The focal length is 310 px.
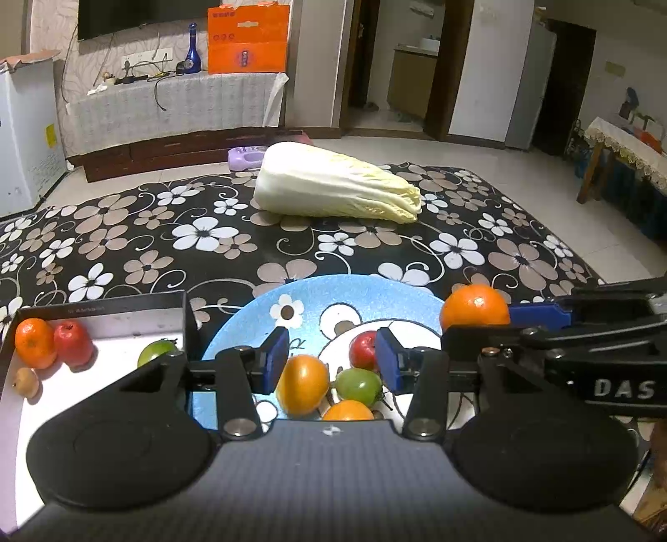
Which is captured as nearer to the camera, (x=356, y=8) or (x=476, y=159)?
(x=356, y=8)

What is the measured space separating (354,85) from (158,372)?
11.224 ft

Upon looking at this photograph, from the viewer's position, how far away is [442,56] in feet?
6.978

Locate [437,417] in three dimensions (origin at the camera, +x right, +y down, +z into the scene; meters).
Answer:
(0.024, 0.036, 0.063)

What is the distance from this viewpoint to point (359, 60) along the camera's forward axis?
2.798 meters

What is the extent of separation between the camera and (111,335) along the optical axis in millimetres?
203

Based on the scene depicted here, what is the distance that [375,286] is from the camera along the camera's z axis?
250 mm

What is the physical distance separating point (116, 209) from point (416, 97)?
307.7 cm

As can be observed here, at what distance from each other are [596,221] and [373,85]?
104.63 inches

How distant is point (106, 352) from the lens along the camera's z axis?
0.194m

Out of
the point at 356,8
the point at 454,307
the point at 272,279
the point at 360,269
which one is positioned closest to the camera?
the point at 454,307

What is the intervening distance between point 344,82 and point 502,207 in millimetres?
1826

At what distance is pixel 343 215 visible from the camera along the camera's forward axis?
37.4 centimetres

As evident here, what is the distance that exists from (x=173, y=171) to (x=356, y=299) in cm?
162.0

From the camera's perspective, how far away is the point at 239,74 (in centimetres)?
131.7

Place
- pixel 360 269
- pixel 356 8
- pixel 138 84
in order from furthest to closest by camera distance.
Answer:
pixel 356 8 > pixel 138 84 > pixel 360 269

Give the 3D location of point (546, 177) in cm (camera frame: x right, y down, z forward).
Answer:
(199.2, -78.4, 232.7)

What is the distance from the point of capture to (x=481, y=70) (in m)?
2.098

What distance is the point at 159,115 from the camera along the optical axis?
4.283ft

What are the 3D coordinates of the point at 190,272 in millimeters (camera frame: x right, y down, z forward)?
(-140, 10, 283)

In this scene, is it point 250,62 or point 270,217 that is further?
point 250,62

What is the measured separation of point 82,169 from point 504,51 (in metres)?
3.503

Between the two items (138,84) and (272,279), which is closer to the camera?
(272,279)
